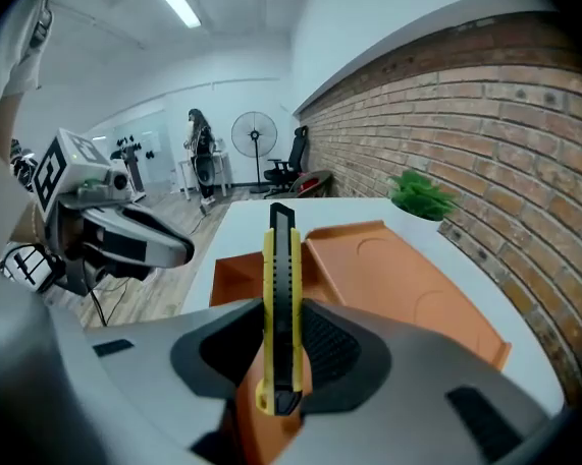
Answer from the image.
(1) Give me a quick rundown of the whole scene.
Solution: A gripper holds an item over a white table with an open box on it, and there's a potted plant by a brick wall. Another robot gripper with a marker cube is at the left. Behind are a standing fan, a black office chair and white walls over a wood-look floor.
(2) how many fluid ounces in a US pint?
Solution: 16 fluid ounces
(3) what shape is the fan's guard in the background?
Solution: The fan's guard is round.
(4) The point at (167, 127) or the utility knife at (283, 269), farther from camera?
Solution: the point at (167, 127)
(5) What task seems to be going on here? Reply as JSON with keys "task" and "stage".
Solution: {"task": "putting a held item into an open box or taking it out", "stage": "item gripped above the box"}
